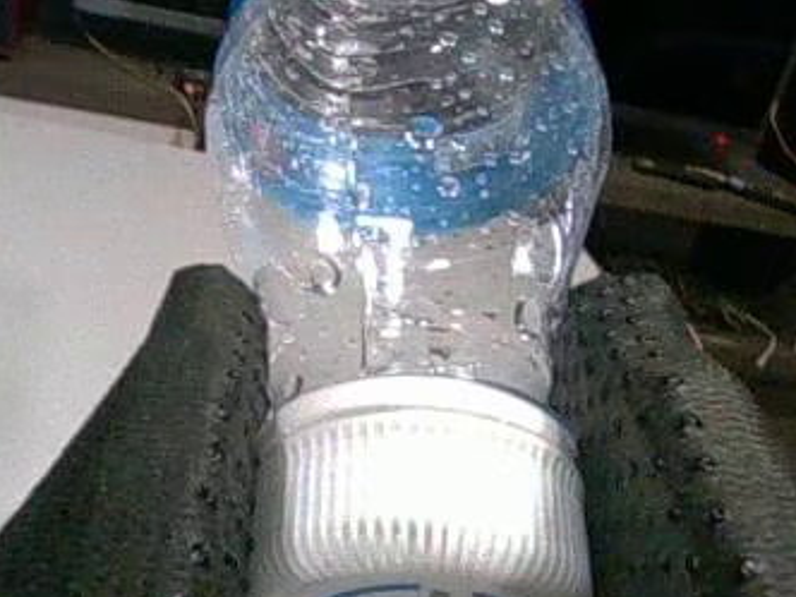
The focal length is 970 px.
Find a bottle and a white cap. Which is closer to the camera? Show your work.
Bottle: at (411, 104), depth ≈ 10.8 cm
White cap: at (420, 547), depth ≈ 7.4 cm
Comparison: 7.4 < 10.8
Closer to the camera: white cap
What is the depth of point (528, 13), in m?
0.114
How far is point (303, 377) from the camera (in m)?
0.092
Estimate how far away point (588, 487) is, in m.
0.086
